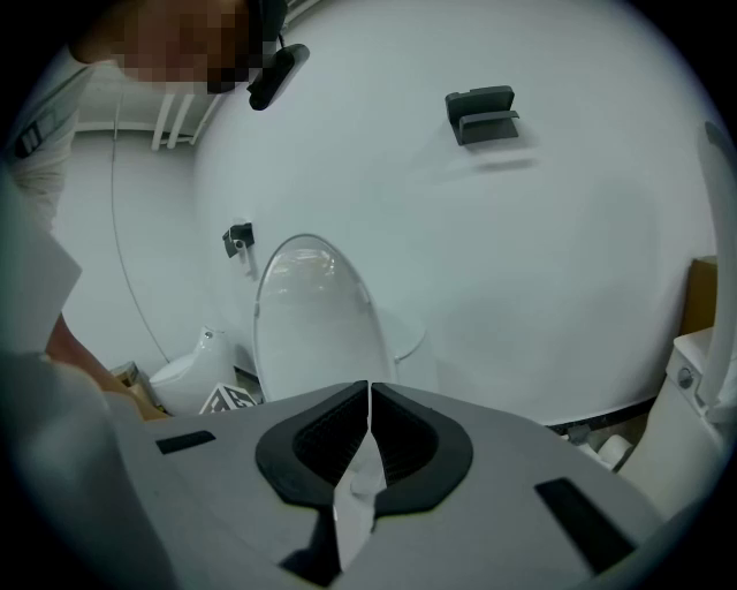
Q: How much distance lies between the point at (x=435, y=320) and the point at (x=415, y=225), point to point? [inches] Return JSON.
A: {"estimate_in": 11.0}
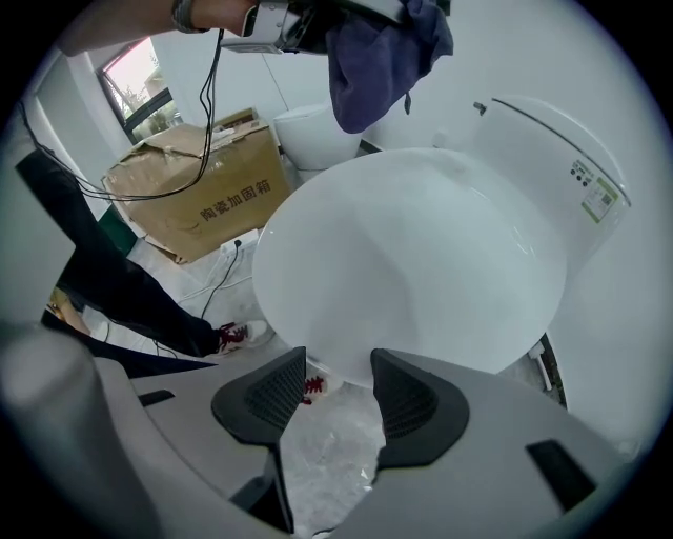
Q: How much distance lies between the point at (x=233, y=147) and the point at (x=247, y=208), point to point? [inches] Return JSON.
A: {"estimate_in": 10.8}
